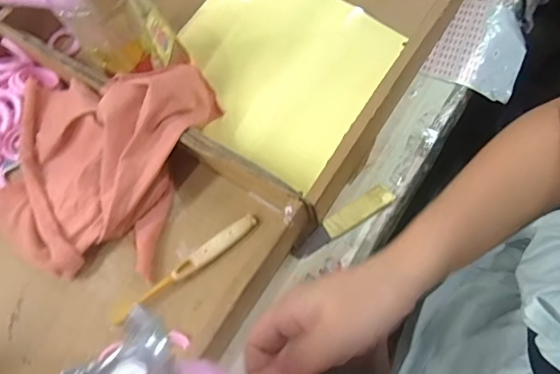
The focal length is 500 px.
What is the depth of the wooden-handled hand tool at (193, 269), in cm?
41.9
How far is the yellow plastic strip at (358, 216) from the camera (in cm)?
44.8
